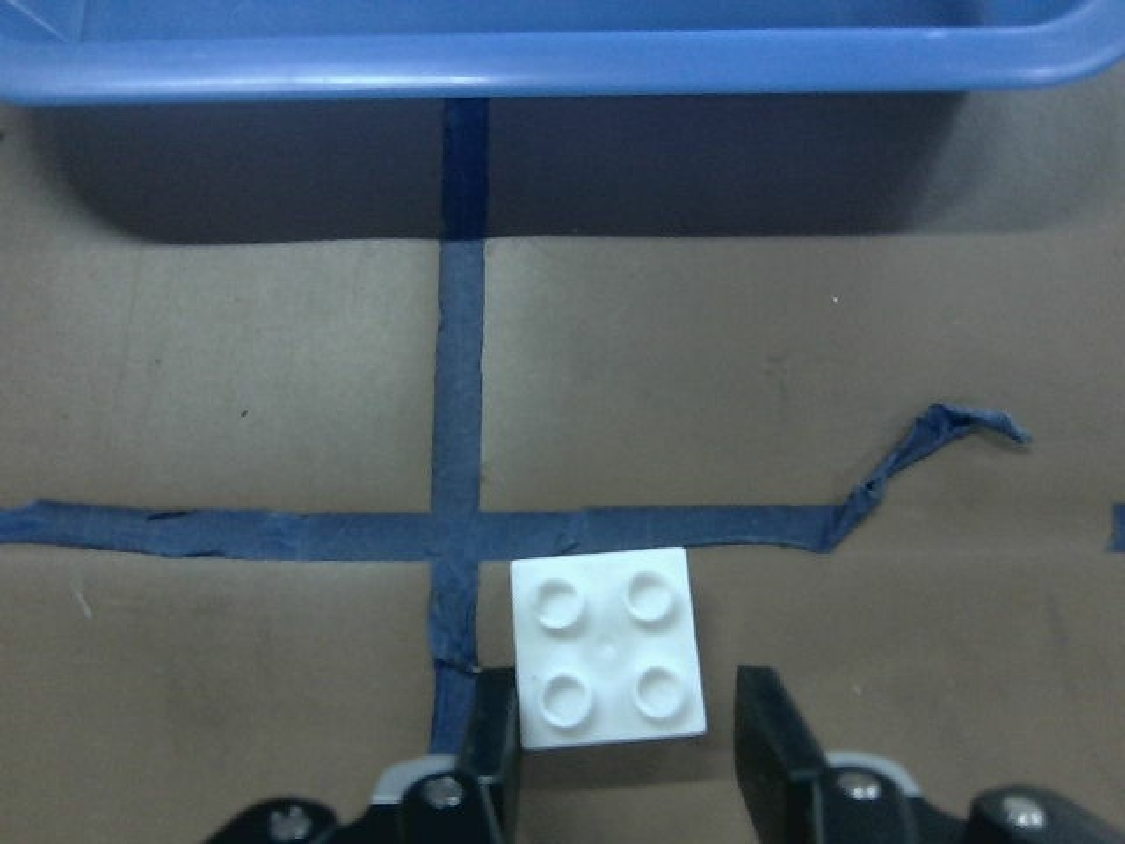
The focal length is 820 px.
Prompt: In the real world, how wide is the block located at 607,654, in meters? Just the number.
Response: 0.032

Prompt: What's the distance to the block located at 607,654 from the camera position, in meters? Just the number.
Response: 0.146

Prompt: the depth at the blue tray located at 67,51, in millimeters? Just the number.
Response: 157

